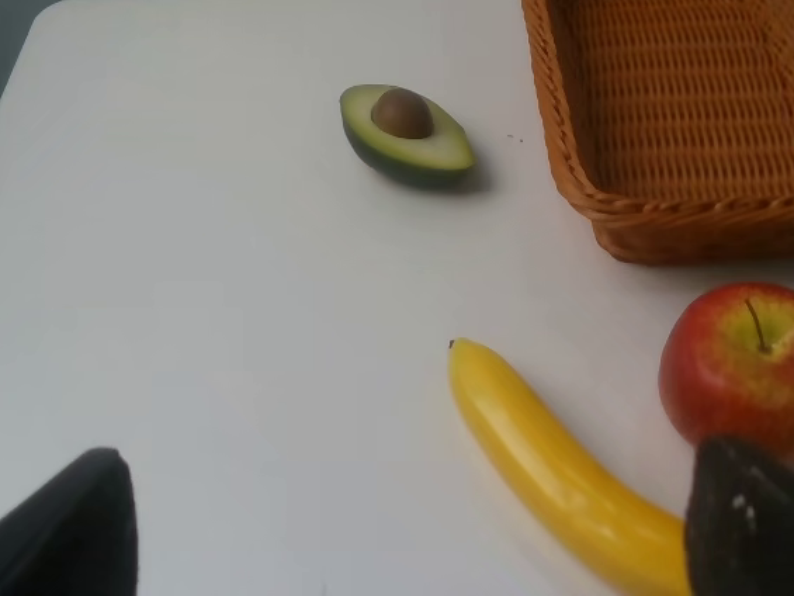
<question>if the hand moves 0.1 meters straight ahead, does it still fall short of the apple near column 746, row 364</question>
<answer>Yep.</answer>
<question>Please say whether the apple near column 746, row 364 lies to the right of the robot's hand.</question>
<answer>Yep.</answer>
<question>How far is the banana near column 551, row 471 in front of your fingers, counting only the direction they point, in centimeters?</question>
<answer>20 centimeters.</answer>
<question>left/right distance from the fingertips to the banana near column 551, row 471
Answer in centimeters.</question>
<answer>7 centimeters to the right.</answer>
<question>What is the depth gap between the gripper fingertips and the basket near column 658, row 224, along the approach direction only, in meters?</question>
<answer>0.28 meters.</answer>
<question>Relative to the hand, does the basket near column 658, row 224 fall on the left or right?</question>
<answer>Right.</answer>
